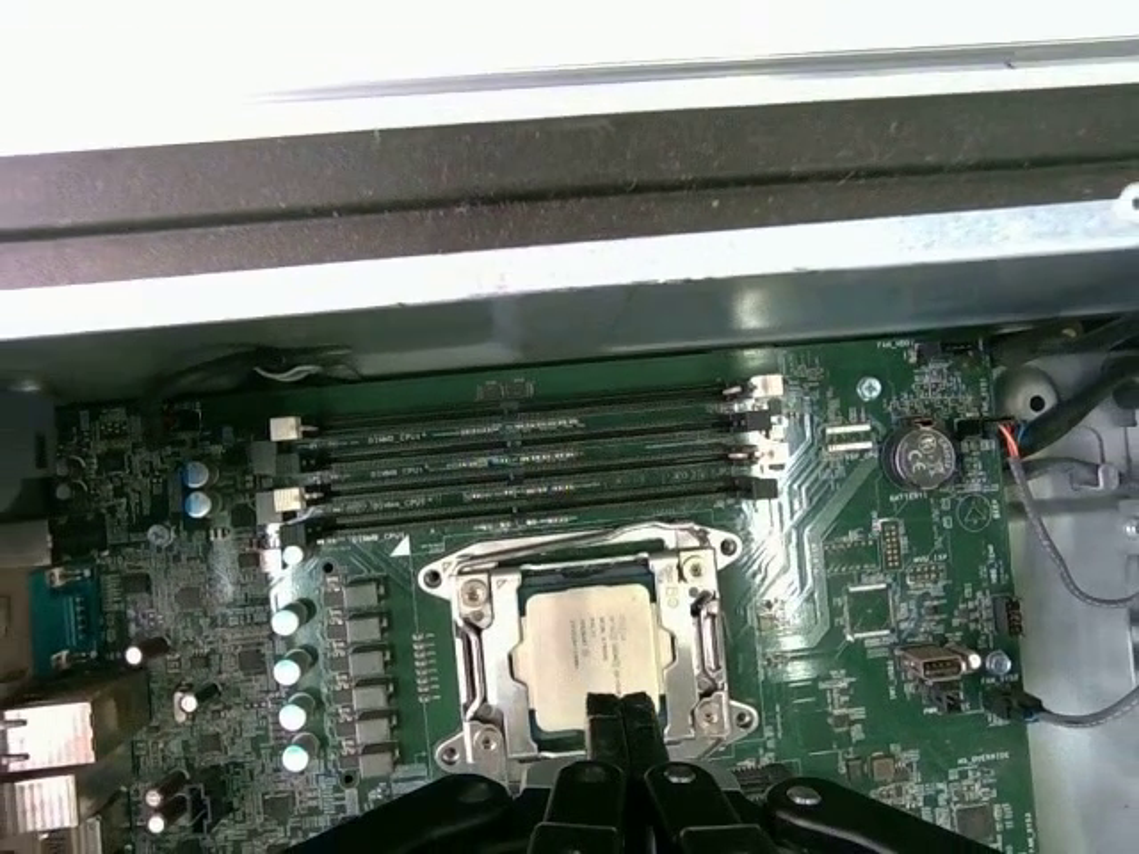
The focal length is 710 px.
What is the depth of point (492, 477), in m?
0.22
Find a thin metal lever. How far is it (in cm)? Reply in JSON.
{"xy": [540, 545], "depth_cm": 22.0}
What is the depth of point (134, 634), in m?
0.21
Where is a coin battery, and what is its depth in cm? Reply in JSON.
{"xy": [920, 456], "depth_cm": 22.6}
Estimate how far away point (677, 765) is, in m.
0.11
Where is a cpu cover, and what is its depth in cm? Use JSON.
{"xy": [709, 639], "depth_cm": 22.0}
